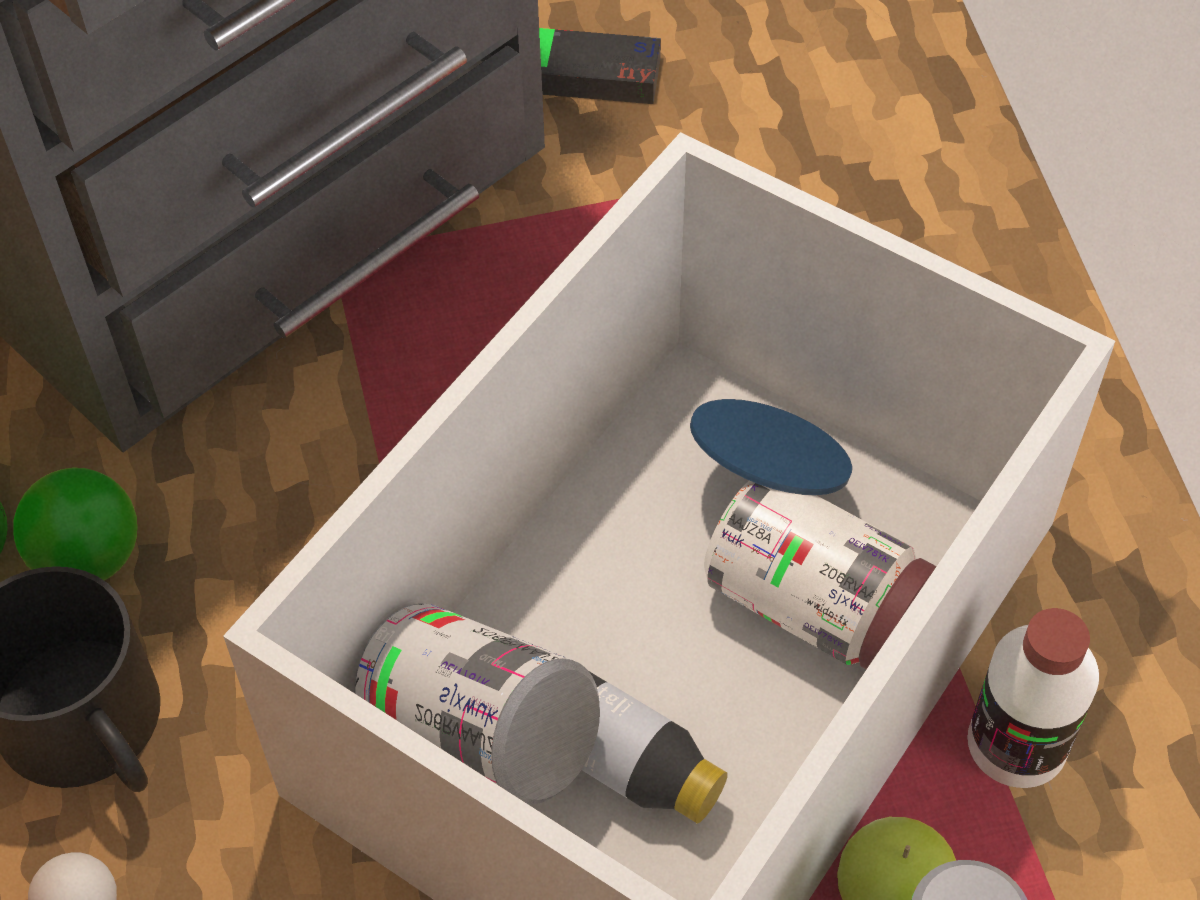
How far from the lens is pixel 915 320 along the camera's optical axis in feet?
3.323

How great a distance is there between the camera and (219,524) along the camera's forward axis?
3.589ft

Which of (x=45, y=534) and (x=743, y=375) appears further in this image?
(x=743, y=375)

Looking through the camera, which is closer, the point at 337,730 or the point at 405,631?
the point at 337,730

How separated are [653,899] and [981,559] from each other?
0.245 metres

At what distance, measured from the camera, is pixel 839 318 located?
3.447 feet

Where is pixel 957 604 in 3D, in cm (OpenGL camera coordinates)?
(17.3, -7.5, -91.3)

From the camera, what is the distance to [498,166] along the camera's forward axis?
121.4 centimetres

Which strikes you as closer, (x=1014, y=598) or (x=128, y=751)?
(x=128, y=751)

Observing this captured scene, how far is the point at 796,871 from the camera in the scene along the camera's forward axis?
0.877m

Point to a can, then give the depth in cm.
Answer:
(483,698), 90.5 cm

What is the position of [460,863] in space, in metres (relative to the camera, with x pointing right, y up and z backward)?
(-0.066, -0.194, -0.889)

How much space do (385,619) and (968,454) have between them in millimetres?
343

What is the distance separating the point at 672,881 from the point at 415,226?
0.418 m

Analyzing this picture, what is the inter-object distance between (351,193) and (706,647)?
34.0 cm

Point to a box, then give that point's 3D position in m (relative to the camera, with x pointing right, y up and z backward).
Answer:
(599, 65), at (0.000, 0.260, -1.278)

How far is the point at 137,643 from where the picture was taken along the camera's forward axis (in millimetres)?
981

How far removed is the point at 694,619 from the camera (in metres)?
1.051

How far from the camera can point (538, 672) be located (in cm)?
90.6
